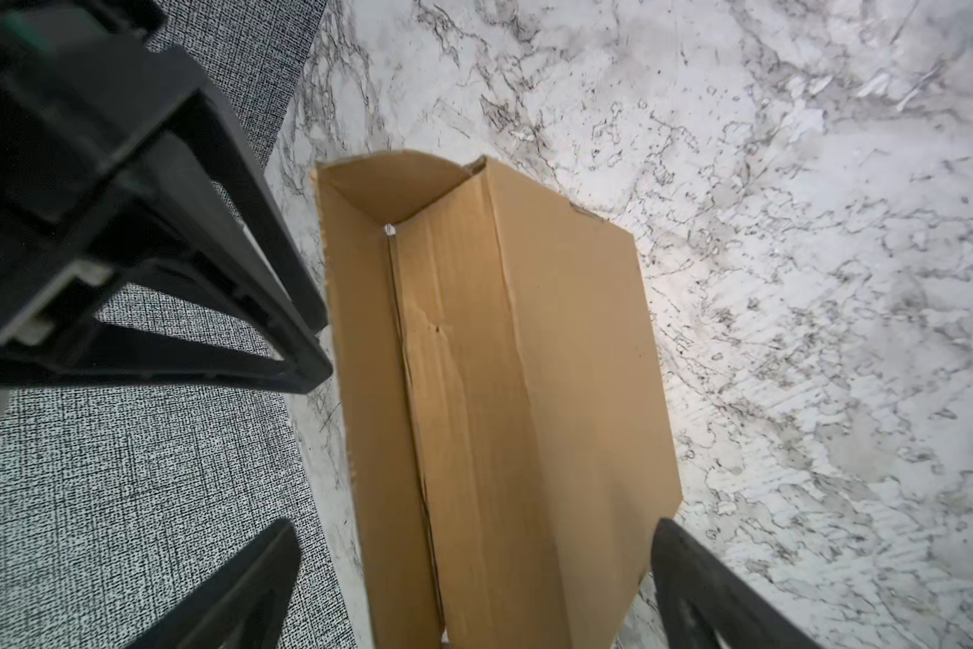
From the hand's current position, the box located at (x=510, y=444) is to the right.
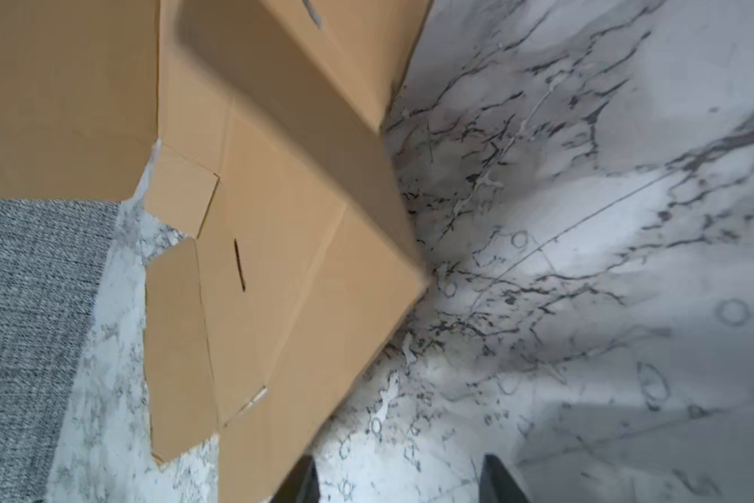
From the hand's current position, the tan corrugated-cardboard paper box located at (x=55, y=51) is to the left.
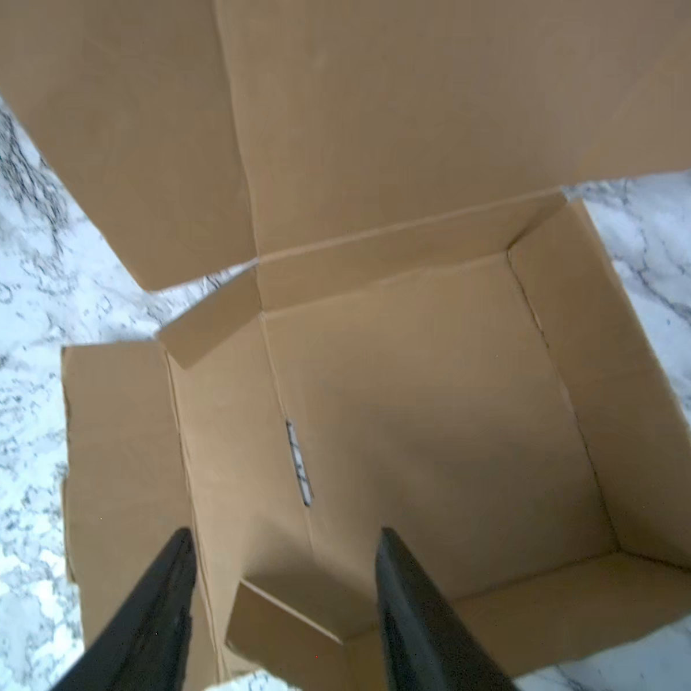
From the hand's current position, the tan corrugated-cardboard paper box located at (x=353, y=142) is to the right.
